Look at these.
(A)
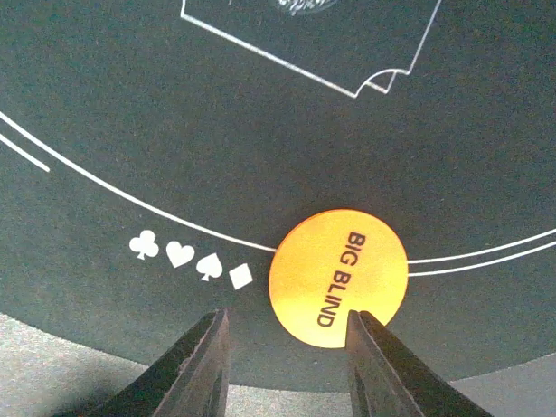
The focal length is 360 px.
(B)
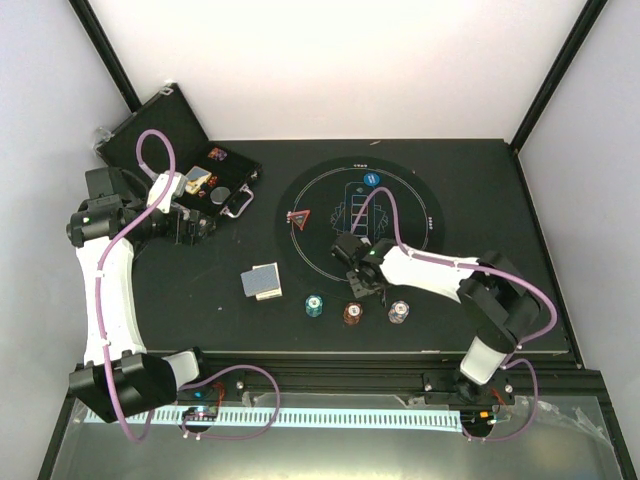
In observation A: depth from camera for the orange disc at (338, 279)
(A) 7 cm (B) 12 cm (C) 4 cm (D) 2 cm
(B) 12 cm
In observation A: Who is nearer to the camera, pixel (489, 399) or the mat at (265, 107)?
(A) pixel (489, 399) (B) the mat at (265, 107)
(B) the mat at (265, 107)
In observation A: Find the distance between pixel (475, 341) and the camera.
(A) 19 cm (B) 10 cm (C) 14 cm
(C) 14 cm
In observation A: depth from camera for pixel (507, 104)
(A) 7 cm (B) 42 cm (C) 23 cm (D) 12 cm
(D) 12 cm
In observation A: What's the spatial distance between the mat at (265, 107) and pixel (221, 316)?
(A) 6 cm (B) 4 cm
(A) 6 cm
